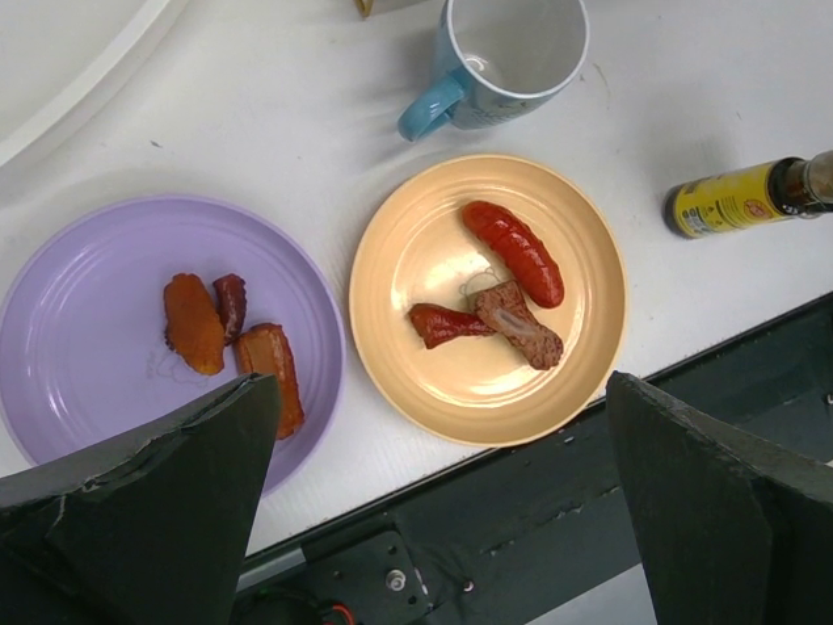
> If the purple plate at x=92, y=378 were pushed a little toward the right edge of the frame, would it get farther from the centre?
no
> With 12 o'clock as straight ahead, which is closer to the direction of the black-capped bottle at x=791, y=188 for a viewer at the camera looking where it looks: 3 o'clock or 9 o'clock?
3 o'clock
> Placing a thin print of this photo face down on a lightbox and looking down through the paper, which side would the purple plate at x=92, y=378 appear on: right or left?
right
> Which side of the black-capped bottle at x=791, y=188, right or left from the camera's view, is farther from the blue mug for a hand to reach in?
right
